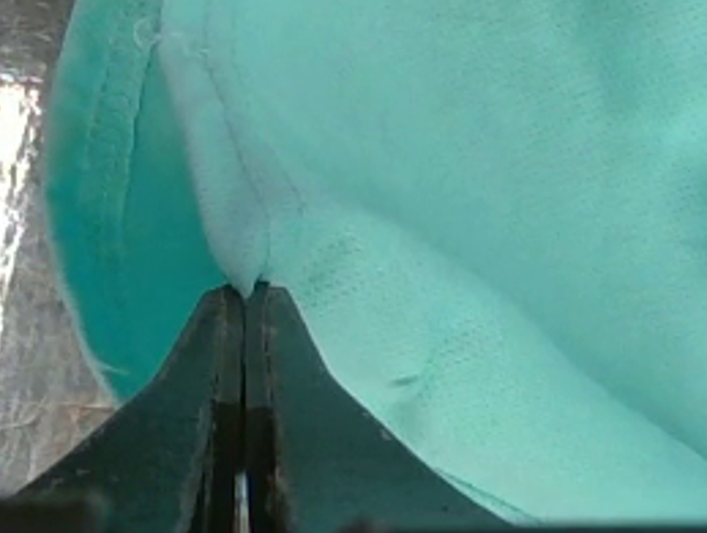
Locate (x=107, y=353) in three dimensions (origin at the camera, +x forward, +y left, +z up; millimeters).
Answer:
(212, 49, -17)

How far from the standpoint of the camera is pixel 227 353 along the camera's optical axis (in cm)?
11.6

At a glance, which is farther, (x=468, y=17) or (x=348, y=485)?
(x=468, y=17)

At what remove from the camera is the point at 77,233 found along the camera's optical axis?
0.680 feet

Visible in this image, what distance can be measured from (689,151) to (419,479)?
152mm

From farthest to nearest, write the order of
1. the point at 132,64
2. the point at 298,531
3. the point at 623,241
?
the point at 623,241, the point at 132,64, the point at 298,531

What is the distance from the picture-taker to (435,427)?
21.4 cm

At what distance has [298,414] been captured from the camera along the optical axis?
99 mm

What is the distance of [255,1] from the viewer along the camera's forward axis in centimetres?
20.2

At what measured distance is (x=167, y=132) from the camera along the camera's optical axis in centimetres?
20.2

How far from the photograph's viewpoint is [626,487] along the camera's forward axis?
0.226m

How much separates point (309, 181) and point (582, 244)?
0.187 feet

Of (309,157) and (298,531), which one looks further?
(309,157)

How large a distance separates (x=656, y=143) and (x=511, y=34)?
0.120 ft

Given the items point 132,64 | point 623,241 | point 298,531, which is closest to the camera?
point 298,531

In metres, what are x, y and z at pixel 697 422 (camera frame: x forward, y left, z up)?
(0.232, -0.071, -0.032)

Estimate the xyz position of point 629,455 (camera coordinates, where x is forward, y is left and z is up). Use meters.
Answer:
(0.228, -0.056, -0.038)

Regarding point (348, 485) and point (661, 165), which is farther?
point (661, 165)

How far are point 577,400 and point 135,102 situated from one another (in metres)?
0.107

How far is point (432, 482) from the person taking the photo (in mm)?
85

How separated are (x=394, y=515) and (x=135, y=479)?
52 mm

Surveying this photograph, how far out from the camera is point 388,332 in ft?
0.685
